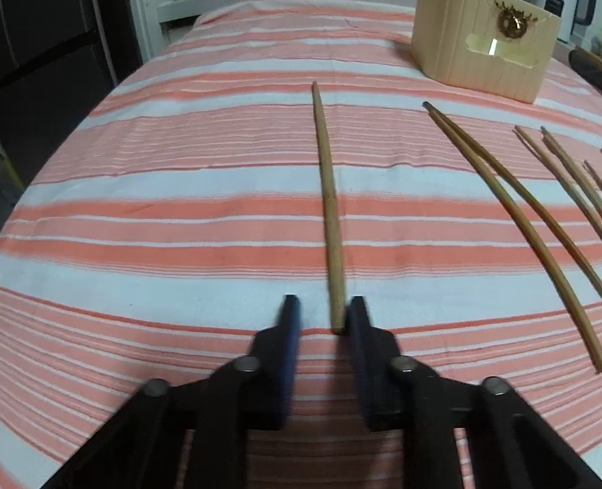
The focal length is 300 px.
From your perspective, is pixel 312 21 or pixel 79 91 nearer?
pixel 312 21

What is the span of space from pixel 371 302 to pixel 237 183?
4.16 inches

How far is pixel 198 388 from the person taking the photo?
0.250 feet

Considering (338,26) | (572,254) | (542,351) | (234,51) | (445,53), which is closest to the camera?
(542,351)

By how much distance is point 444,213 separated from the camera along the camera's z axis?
15.8 cm

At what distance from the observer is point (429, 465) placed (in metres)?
0.045

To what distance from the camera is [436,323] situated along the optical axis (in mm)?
120

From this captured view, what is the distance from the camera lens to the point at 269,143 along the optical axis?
0.202 metres

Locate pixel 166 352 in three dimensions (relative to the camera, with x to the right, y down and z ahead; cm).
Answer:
(-5.9, 4.7, 11.7)

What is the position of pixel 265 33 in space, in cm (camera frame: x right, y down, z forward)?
(-6.1, -32.9, 39.0)

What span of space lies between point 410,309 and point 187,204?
0.439ft

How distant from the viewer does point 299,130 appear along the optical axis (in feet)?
0.690

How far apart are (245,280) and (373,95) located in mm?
205

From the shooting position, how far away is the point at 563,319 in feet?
0.367

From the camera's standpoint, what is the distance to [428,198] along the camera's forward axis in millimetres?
166

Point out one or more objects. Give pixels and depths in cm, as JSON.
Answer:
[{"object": "beige holder box", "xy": [483, 35], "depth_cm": 21.4}, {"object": "red-and-white striped cloth", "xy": [127, 199], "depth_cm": 17.5}]

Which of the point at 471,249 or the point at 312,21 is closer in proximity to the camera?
the point at 471,249

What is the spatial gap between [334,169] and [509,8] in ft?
0.867
